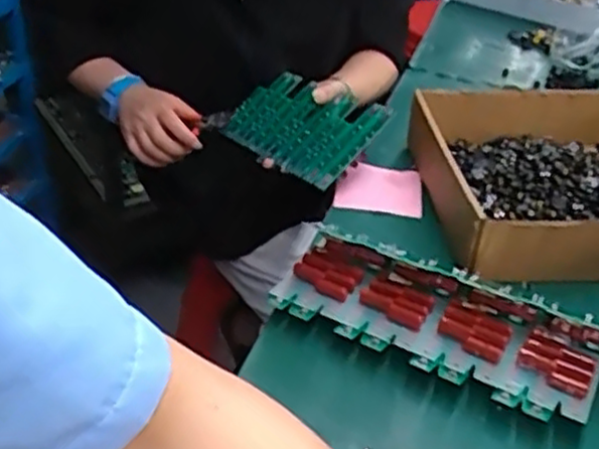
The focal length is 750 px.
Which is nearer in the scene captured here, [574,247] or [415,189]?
[574,247]

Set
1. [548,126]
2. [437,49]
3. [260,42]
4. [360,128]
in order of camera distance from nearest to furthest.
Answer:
[360,128]
[548,126]
[260,42]
[437,49]

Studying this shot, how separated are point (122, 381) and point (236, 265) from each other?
72.7 centimetres

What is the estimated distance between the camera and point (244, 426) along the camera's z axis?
0.303 m

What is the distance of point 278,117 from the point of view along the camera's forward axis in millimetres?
825

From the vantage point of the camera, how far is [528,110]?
0.807 metres

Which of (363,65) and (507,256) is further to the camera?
(363,65)

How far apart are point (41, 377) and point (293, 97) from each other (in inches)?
24.91

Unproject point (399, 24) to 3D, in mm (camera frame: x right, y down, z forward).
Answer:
(134, -268, 1006)

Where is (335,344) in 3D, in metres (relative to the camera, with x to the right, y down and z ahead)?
(0.028, 0.091, 0.569)

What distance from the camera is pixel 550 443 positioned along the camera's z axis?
0.508 meters

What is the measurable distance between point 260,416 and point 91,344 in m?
0.080

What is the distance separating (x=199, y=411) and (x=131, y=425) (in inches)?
1.09

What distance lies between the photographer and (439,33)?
1051mm

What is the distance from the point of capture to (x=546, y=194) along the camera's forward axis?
2.322ft

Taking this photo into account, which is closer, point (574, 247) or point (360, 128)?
point (574, 247)

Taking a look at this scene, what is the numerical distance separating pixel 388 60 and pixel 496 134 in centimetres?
18.7

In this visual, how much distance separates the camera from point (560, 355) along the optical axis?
21.07 inches

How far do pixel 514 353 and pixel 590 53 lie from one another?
2.117 ft

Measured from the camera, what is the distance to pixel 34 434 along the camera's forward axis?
0.263m

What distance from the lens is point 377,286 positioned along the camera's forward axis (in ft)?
1.907

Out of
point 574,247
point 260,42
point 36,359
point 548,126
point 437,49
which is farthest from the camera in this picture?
point 437,49

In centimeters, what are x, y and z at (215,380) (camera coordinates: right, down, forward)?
(-3.6, 6.6, 31.9)
